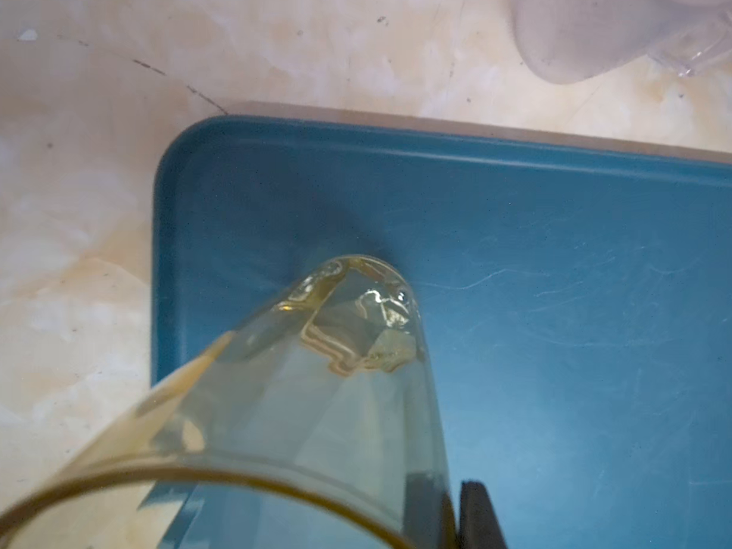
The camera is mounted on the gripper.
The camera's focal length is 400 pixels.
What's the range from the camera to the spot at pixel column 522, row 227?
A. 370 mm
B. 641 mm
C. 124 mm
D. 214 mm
D.

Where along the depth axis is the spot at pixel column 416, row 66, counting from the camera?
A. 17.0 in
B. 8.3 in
B.

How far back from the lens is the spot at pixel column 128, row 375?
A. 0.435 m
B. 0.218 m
B.

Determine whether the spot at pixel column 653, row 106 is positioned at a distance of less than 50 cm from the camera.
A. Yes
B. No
A.

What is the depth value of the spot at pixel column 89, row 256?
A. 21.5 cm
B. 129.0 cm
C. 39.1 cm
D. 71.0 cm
A.

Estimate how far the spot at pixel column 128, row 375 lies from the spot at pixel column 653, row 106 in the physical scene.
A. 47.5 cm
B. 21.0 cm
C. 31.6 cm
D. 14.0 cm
C.

